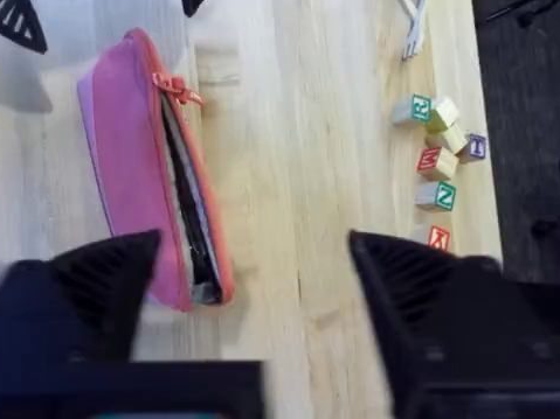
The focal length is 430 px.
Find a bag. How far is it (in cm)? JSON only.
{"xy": [153, 184], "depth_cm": 31.4}
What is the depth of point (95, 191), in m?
0.37
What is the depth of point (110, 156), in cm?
33.5
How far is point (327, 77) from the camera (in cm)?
48.3
